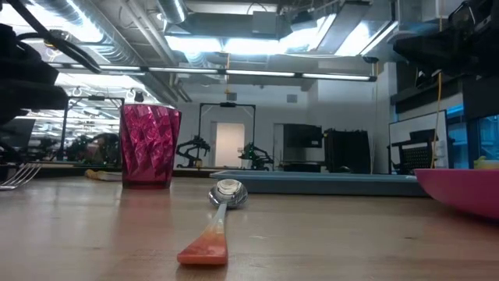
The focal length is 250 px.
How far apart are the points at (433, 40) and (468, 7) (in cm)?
7.3
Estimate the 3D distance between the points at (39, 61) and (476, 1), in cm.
57.9
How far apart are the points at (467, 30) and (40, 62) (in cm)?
53.5
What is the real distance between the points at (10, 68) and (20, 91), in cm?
7.8
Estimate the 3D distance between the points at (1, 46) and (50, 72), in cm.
4.6
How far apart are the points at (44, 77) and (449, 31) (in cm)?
53.1
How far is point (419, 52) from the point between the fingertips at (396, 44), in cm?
3.5
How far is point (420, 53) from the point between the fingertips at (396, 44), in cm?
3.7
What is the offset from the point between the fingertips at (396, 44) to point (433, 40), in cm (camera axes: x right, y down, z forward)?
4.3, 0.2, -2.3
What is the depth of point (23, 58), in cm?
25.4
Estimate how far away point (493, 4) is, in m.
0.303
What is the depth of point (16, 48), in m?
0.245
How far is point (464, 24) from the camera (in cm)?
39.3
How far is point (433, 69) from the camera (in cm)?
39.8
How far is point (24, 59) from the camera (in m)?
0.255
